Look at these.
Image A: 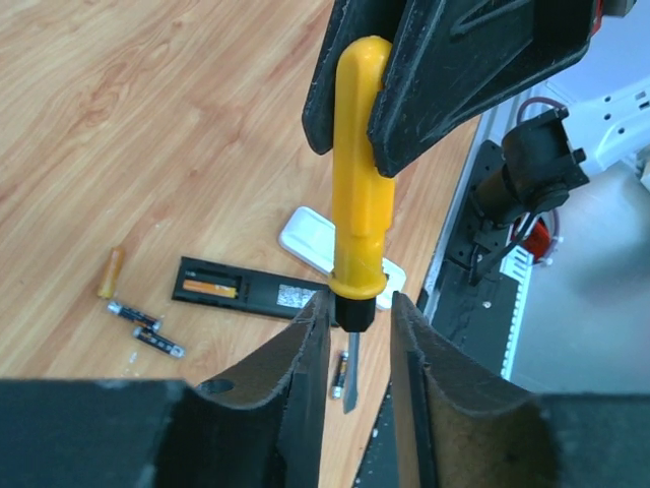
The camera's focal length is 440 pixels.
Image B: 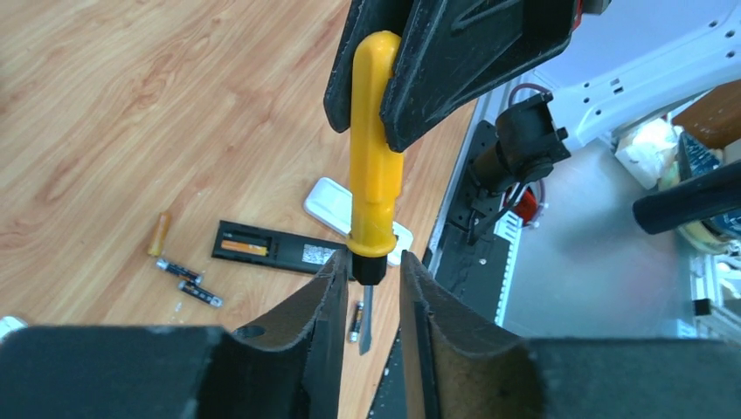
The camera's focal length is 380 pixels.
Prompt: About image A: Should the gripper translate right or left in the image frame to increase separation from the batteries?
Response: right

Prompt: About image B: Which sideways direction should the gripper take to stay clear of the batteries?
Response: right

